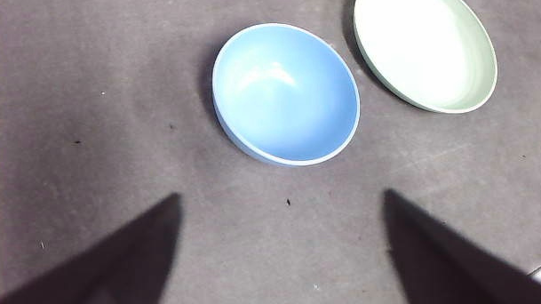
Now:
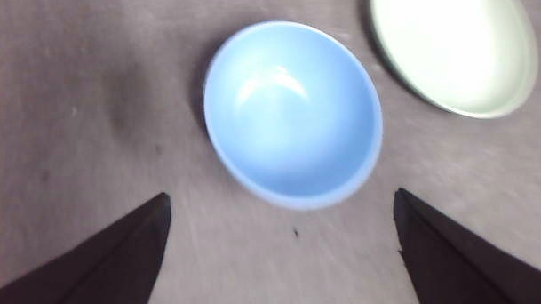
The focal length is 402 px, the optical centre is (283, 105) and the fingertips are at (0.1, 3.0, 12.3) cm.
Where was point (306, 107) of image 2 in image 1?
[296, 97]
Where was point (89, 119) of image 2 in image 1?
[115, 100]
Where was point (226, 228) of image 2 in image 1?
[228, 194]
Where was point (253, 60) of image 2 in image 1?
[253, 54]
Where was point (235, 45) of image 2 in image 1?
[239, 40]
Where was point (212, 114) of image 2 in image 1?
[220, 92]
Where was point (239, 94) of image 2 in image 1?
[241, 82]
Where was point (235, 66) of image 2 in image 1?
[238, 58]
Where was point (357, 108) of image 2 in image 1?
[339, 98]
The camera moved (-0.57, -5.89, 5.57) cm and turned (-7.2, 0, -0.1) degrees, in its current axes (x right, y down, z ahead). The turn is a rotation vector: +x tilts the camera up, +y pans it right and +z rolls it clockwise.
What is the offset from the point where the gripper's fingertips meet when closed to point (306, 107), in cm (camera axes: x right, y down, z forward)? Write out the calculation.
Same point in image 1: (296, 97)
Lens distortion: small
Corrected for the turn = (296, 97) rotated by (7.2, 0, 0.1) degrees = (296, 46)
Parallax in y = 46 - 107 = -61 px
Pixels from centre = 46 - 105 = -59 px
Depth = (focal length * move down - pixels from centre * move ahead) / parallax = (402 * (-5.89) - (-59) * 5.57) / (-61) = (-2367.78 - (-328.63)) / (-61) = -2039.15 / (-61) = 33.4 cm
Right of the camera = (x - centre x) * depth / focal length = (306 - 283) * 33.4 / 402 = 1.9 cm
Down from the camera = (y - centre y) * depth / focal length = (107 - 105) * 33.4 / 402 = 0.2 cm
From the fingertips = (right, down, depth) - fingertips = (1.9, 0.2, 33.4) - (0.1, 3.0, 12.3) = (1.8, -2.8, 21.1) cm
Between the fingers? no
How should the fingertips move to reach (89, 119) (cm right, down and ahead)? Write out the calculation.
Same point in image 1: (115, 100)
Lens distortion: small
Corrected for the turn = (115, 100) rotated by (7.2, 0, 0.1) degrees = (113, 49)
Parallax in y = 49 - 119 = -70 px
Pixels from centre = 49 - 105 = -56 px
Depth = (focal length * move down - pixels from centre * move ahead) / parallax = (402 * (-5.89) - (-56) * 5.57) / (-70) = (-2367.78 - (-311.92)) / (-70) = -2055.86 / (-70) = 29.4 cm
Right of the camera = (x - centre x) * depth / focal length = (89 - 283) * 29.4 / 402 = -14.2 cm
Down from the camera = (y - centre y) * depth / focal length = (119 - 105) * 29.4 / 402 = 1.0 cm
From the fingertips = (right, down, depth) - fingertips = (-14.2, 1.0, 29.4) - (0.1, 3.0, 12.3) = (-14.3, -2.0, 17.1) cm
Between the fingers? no
